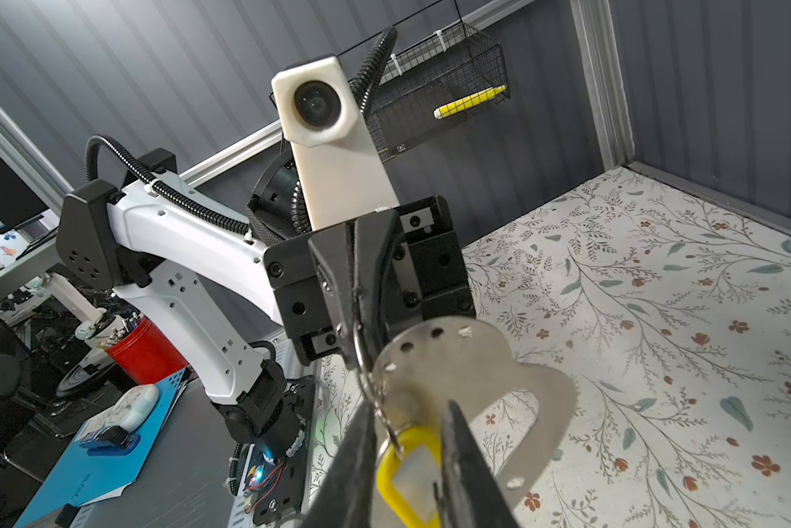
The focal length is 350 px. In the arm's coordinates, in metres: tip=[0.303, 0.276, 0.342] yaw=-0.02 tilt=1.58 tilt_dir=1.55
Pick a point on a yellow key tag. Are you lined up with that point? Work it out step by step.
Yellow key tag: at (407, 478)
Where the gripper would land if it went straight down: (408, 428)
Error right in the image ~ -0.004 m
Error up in the image ~ -0.007 m
Image right, in the arm's axes = (cos(yaw), sin(yaw)) = (cos(-0.02), sin(-0.02)) = (1.000, -0.020)
Image up, in the arm's axes = (-sin(yaw), cos(yaw)) = (0.020, 1.000)
Move = error right * image right + error up * image up = -0.004 * (1.000, -0.020) + (-0.007) * (0.020, 1.000) = (-0.004, -0.007) m
New position = tip + move = (0.303, 0.276) + (-0.004, -0.007) = (0.299, 0.269) m
Distance to move = sqrt((-0.004)**2 + (-0.007)**2) = 0.008 m
Lined up (within 0.02 m)? 0.008 < 0.02, so yes
